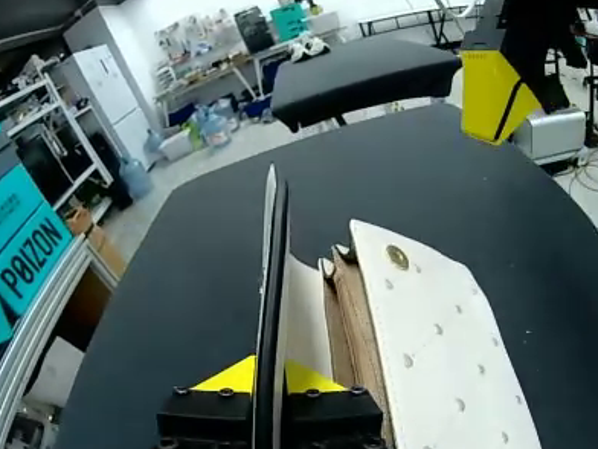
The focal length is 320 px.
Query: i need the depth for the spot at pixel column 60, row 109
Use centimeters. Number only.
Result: 269.6
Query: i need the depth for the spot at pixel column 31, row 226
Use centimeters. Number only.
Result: 68.7
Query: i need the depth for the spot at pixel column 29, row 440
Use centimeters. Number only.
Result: 59.5
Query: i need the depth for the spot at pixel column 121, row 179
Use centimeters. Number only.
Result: 328.4
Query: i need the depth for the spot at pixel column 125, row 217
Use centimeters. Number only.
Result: 311.0
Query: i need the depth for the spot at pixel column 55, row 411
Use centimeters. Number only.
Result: 80.9
